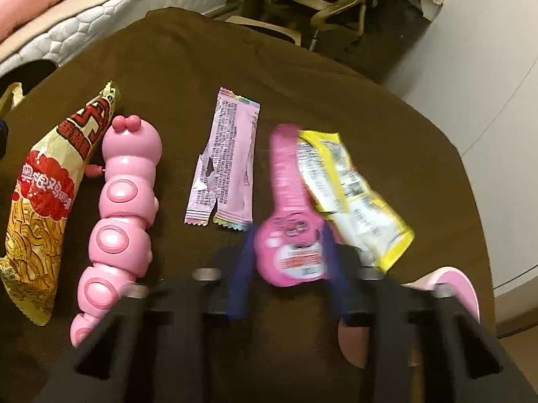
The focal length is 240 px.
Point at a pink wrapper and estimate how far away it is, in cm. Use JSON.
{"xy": [223, 175], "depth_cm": 14.8}
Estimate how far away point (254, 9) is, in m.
1.220
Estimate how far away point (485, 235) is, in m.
0.382
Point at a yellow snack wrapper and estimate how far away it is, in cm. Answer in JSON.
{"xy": [358, 213], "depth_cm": 15.7}
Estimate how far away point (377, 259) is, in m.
0.148
